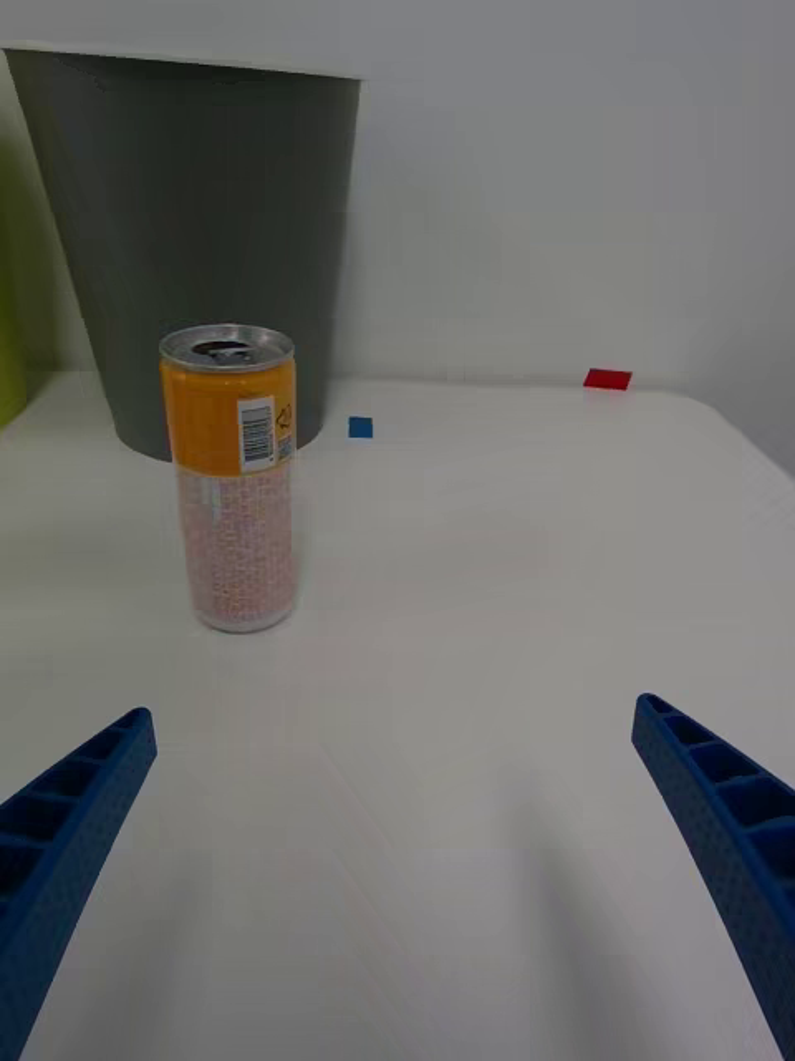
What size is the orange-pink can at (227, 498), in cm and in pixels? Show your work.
True size ≈ 13.9 cm
Edge pixels: (227, 324), (227, 630)
Size in the image = 630 − 324 = 306 px
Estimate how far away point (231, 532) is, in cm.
27.6
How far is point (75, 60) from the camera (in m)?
0.299
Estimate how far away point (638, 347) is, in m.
0.603
